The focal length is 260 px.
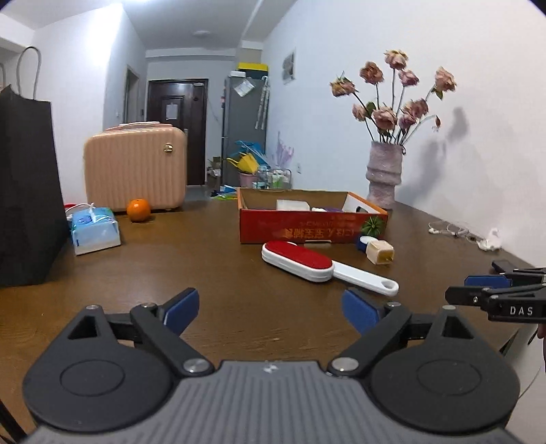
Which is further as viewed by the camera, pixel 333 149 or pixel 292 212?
pixel 333 149

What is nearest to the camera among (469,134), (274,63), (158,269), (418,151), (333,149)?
(158,269)

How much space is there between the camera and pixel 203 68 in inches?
161.81

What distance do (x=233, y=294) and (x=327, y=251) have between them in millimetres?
225

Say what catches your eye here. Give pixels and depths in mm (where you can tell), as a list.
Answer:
- tissue pack (93, 226): 408 mm
- red cardboard box (307, 230): 518 mm
- black paper bag (27, 191)
- brown table (191, 259): 436 mm
- pink suitcase (135, 167): 611 mm

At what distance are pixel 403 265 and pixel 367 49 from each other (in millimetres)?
1293

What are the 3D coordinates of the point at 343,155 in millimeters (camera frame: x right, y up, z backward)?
(450, 453, -1526)

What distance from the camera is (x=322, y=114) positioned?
1744 mm

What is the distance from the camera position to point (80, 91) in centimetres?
193.6

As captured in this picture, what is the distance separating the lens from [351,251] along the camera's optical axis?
1.648 ft

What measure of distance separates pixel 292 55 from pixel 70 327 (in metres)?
2.76

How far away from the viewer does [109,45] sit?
1.86m

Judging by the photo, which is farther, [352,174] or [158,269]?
[352,174]

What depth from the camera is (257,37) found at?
10.039ft

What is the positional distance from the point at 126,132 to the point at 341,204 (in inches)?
25.90

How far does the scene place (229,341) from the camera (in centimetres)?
25.7

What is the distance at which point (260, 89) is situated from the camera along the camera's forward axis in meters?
3.01

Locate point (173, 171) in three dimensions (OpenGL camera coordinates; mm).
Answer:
(-269, 154, -653)
